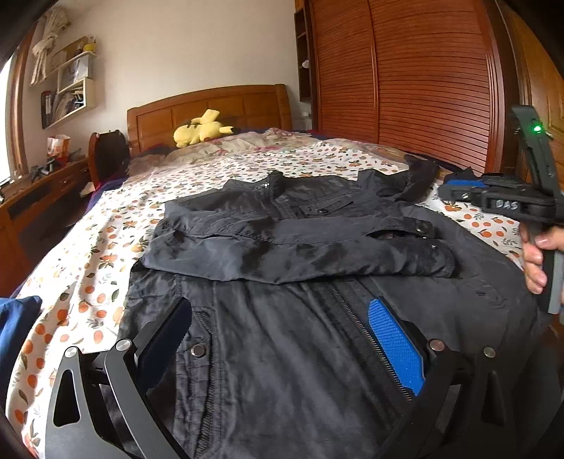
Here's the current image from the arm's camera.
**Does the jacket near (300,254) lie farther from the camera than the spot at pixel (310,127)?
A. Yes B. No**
B

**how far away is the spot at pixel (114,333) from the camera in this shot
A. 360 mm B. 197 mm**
B

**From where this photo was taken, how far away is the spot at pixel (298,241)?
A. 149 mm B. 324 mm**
B

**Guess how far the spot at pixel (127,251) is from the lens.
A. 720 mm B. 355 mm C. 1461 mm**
B

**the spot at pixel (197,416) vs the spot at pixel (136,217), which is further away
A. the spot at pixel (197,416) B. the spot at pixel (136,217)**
B

